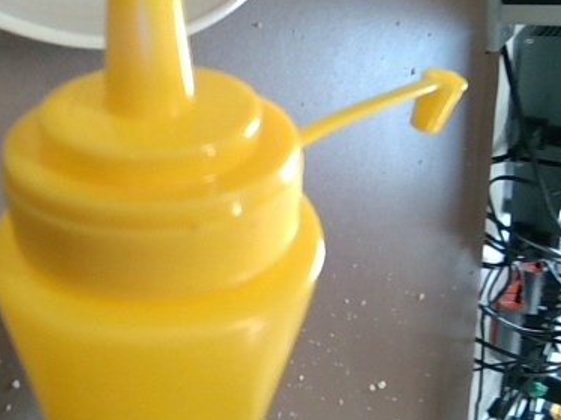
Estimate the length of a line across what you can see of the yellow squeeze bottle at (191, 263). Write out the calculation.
True size: about 4.1 cm
Opposite edges: (4, 166), (300, 319)
Apparent size = sqrt((300 - 4)^2 + (319 - 166)^2) = 333 px
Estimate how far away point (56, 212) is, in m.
0.065
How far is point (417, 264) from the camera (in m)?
0.435
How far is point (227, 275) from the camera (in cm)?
6.8
